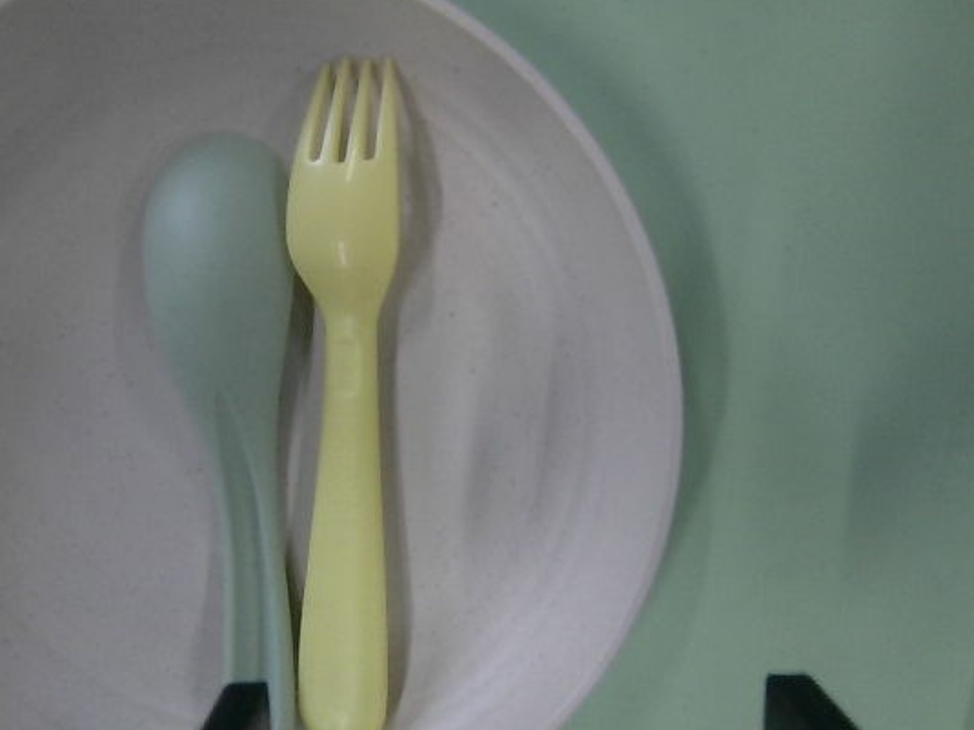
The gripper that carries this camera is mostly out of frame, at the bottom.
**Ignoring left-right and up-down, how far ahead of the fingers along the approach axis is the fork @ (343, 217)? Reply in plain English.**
Counting only the direction the gripper points, the fork @ (343, 217) is ahead of the jaw tips by 3.1cm.

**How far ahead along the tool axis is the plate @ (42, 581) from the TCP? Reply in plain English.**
The remaining forward travel before the fingers are even with the plate @ (42, 581) is 5.6cm.

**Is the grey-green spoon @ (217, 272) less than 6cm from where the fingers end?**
no

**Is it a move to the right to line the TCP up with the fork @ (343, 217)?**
no

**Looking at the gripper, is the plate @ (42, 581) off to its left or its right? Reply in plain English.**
Aligning the TCP with the plate @ (42, 581) requires a shift to the left.

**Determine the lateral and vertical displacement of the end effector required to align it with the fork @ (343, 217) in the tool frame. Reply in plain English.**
To line the gripper up with the fork @ (343, 217) in its own frame, it should move 3.5cm left and 9.4cm up.

